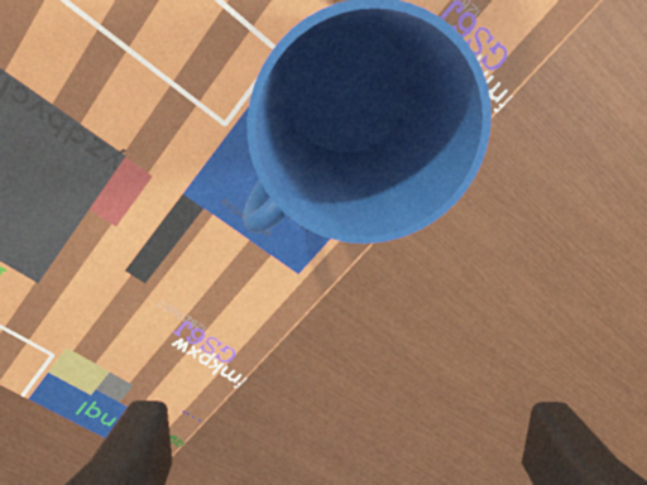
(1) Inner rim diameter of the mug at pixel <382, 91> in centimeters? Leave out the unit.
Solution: 8
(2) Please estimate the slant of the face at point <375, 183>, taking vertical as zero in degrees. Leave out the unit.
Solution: 4
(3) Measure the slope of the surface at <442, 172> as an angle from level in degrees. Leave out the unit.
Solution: 89
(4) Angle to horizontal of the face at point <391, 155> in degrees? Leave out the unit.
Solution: 83
